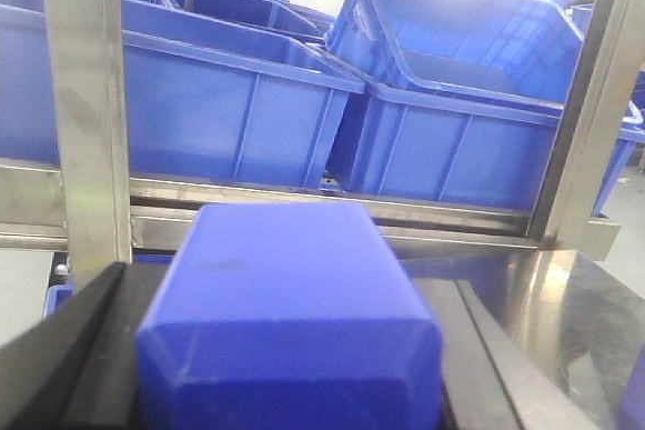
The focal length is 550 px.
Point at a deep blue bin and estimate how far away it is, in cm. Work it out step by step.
Location: (288, 338)
Opposite edges: (138, 342), (440, 342)
Size in the image = 440 − 138 = 302 px
True size ≈ 4.0 cm
Depth = focal length × true size / size in the image = 550 × 4.0 / 302 = 7.3 cm
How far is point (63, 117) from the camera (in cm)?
52.1
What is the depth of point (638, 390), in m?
0.522
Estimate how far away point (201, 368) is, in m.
0.071
